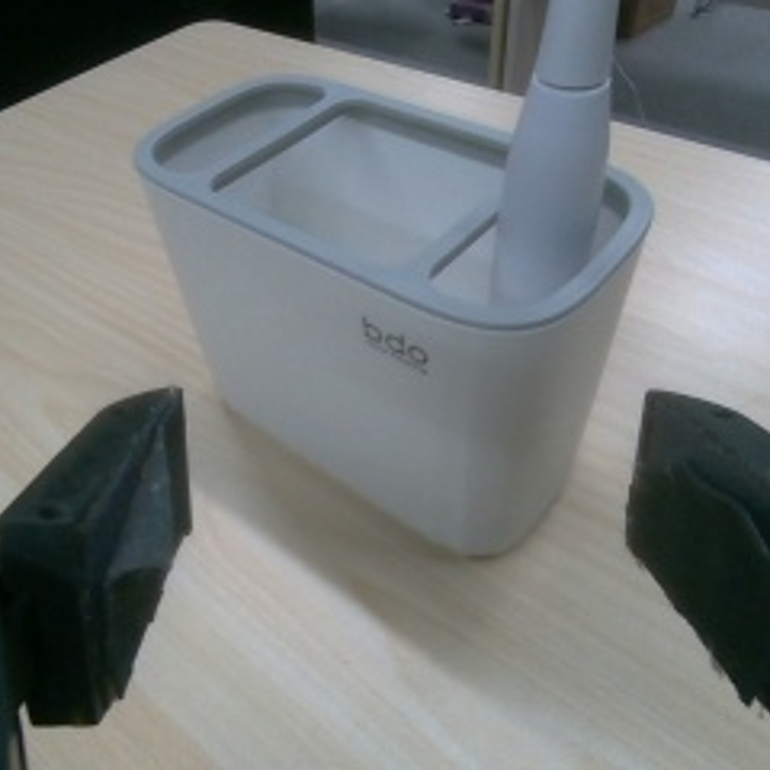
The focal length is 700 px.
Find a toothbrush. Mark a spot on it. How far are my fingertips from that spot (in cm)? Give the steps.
Where the fingertips would meet: at (400, 425), depth ≈ 11.2 cm
Toothbrush: at (556, 155), depth ≈ 15.0 cm
Ahead = object depth - fingertip depth = 15.0 - 11.2 = 3.8 cm
Right of the fingertips ≈ 3.7 cm
Down from the fingertips ≈ -5.6 cm
Straight-line distance = sqrt(ahead^2 + right^2 + down^2) = sqrt(3.8^2 + 3.7^2 + (-5.6)^2) = 7.7 cm
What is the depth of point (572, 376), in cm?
17.9
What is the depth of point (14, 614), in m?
0.07
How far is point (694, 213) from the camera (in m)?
0.35
